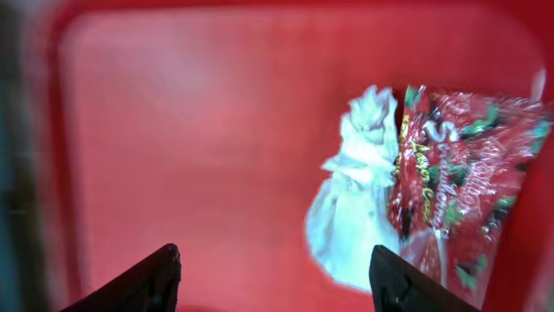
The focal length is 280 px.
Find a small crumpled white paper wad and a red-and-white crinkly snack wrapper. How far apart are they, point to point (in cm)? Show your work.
Small crumpled white paper wad: pixel (355, 208), depth ≈ 11.3 cm
Red-and-white crinkly snack wrapper: pixel (450, 165), depth ≈ 12.0 cm
Difference in the image plane ≈ 4.6 cm
Depth difference = 12.0 - 11.3 = 0.7 cm
Distance = sqrt(difference in the image plane^2 + depth difference^2) = sqrt(4.6^2 + 0.7^2) = 4.7 cm
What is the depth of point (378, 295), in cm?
8.7
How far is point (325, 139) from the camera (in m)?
0.147
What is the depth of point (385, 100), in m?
0.120
